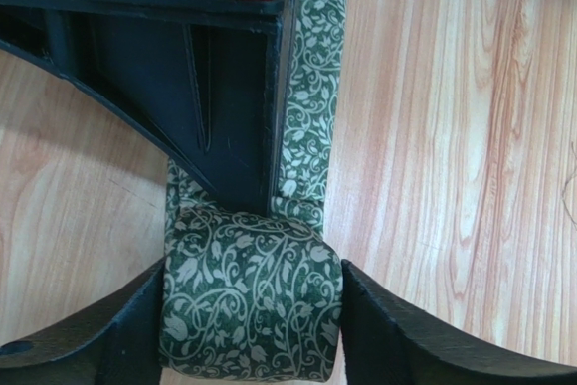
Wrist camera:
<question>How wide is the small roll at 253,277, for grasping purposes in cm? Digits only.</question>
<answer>4.9</answer>
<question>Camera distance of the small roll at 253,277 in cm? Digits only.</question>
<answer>12.0</answer>
